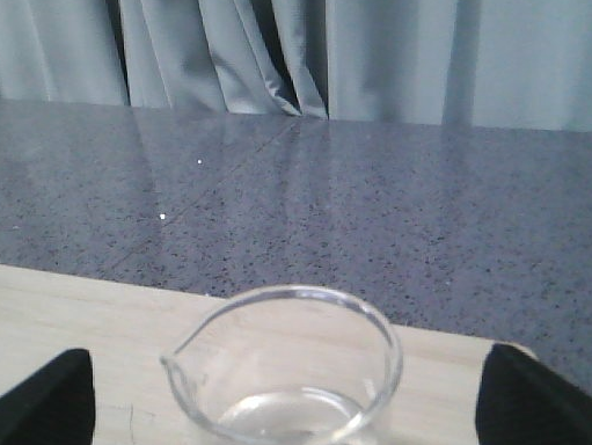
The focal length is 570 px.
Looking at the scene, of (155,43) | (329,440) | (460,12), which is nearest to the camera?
(329,440)

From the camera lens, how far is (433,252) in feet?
1.01

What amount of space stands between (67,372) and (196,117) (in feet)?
1.63

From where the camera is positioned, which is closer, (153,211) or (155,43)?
(153,211)

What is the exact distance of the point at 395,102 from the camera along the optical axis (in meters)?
0.53

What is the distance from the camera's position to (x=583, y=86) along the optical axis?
463 millimetres

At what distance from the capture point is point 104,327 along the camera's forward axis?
9.10 inches

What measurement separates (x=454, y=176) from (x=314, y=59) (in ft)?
0.65

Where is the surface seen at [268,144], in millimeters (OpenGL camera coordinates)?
(-24, 67, -490)

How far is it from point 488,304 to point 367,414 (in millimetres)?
162

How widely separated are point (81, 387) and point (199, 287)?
0.18 m

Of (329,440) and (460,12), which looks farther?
(460,12)

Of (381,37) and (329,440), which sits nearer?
(329,440)

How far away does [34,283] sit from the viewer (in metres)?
0.27

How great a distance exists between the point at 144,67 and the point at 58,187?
22.2cm

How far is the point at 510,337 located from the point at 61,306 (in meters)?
0.19

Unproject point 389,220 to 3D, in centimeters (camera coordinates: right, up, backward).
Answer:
(5.7, 0.1, -34.6)

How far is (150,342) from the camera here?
0.22m

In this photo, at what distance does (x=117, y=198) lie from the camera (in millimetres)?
400

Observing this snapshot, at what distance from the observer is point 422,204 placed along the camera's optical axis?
1.195 ft

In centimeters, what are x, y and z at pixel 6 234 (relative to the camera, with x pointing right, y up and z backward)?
(-18.1, -0.8, -35.7)

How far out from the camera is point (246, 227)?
34.9 centimetres

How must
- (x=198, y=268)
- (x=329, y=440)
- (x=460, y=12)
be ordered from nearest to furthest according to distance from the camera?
(x=329, y=440), (x=198, y=268), (x=460, y=12)
